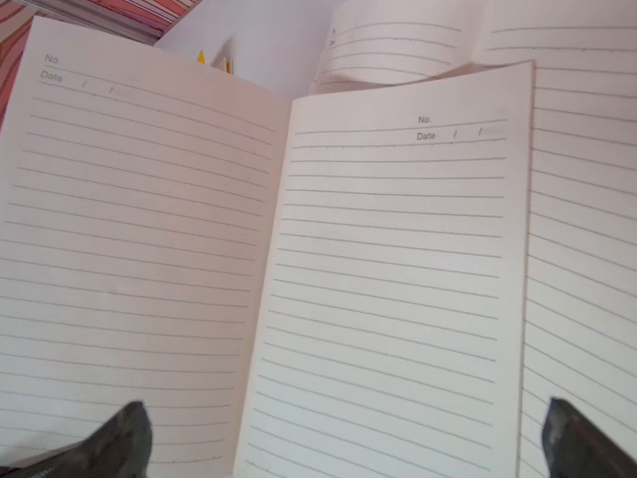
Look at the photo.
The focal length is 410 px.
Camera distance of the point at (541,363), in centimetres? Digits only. 16.6
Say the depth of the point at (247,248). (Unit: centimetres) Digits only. 26.5
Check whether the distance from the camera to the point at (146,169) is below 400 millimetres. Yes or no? Yes
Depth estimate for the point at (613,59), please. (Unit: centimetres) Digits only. 15.0
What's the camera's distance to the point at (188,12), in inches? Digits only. 26.4
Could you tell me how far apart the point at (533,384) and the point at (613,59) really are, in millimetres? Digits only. 130
